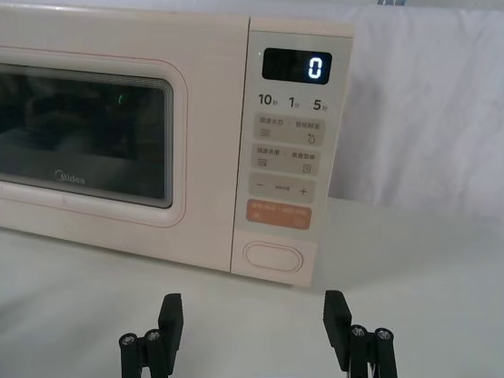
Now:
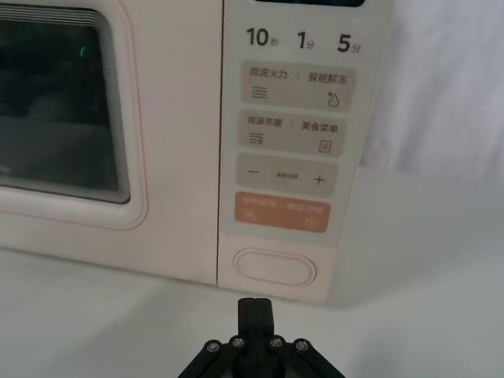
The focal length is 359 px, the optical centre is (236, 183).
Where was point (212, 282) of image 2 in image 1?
[227, 269]
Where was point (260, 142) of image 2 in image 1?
[264, 165]
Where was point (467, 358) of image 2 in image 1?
[413, 329]
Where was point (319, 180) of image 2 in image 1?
[303, 191]
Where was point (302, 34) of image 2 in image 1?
[292, 98]
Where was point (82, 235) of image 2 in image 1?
[133, 232]
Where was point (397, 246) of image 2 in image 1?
[370, 256]
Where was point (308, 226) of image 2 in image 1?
[296, 225]
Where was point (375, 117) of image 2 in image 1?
[361, 161]
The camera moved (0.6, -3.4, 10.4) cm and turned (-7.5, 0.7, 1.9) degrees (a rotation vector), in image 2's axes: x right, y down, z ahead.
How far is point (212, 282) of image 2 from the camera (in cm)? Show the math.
In image 1: (227, 269)
Lens distortion: small
Without the rotation = (227, 269) rotated by (7.5, -0.7, -1.9) degrees = (225, 221)
Parallax in y = 221 - 282 = -61 px
Pixels from centre = 221 - 183 = 38 px
Depth = (focal length × move down - pixels from centre × move ahead) / parallax = (359 × (-3.4) - 38 × 10.4) / (-61) = (-1220.6 - 395.2) / (-61) = -1615.8 / (-61) = 26.5 cm
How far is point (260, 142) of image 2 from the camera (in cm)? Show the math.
In image 1: (264, 165)
Lens distortion: small
Without the rotation = (264, 165) rotated by (7.5, -0.7, -1.9) degrees = (259, 116)
Parallax in y = 116 - 142 = -26 px
Pixels from centre = 116 - 183 = -67 px
Depth = (focal length × move down - pixels from centre × move ahead) / parallax = (359 × (-3.4) - (-67) × 10.4) / (-26) = (-1220.6 - (-696.8)) / (-26) = -523.8 / (-26) = 20.1 cm
